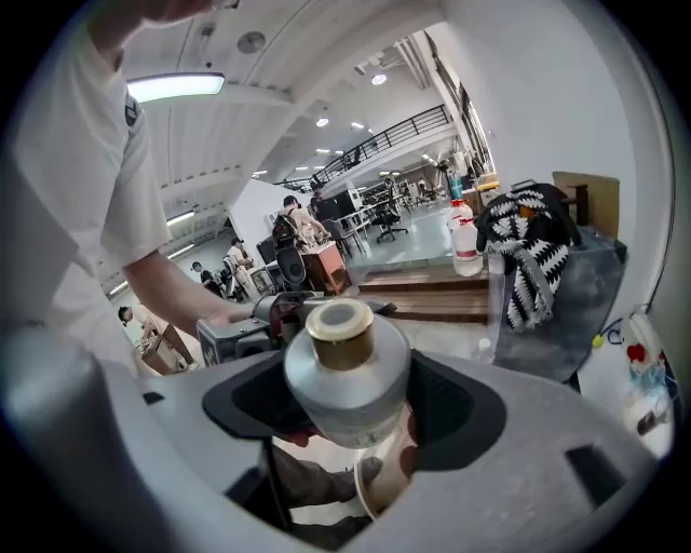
Taking depth into account, the spot at (346, 322) and the container located at (346, 373) are two centimetres apart.
Going straight from the spot at (439, 313) to the spot at (475, 213) covers two hundred fifteen centimetres.
The depth of the container located at (346, 373) is six centimetres.
The camera sees the spot at (462, 213) at a depth of one hundred thirty-seven centimetres.
The Euclidean distance from the spot at (382, 251) to the spot at (406, 301) measures one hundred forty-four centimetres.
